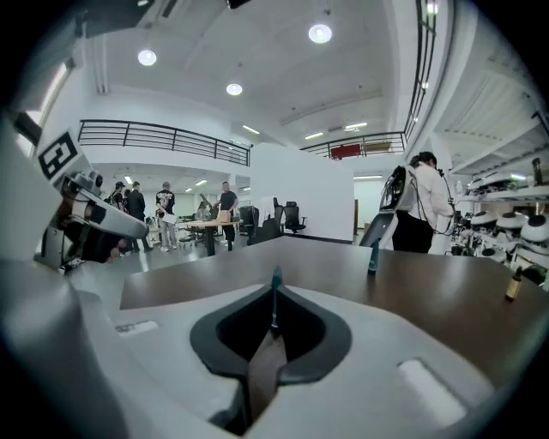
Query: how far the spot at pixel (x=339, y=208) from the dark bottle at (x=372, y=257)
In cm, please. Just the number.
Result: 331.7
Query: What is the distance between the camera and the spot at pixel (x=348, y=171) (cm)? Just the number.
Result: 304.6
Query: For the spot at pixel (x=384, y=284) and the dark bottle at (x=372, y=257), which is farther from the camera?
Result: dark bottle at (x=372, y=257)
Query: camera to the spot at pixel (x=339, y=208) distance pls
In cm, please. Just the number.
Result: 326.4
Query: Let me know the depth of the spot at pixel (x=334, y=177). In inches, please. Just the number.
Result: 128.5
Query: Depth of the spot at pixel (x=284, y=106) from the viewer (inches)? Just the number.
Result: 192.2
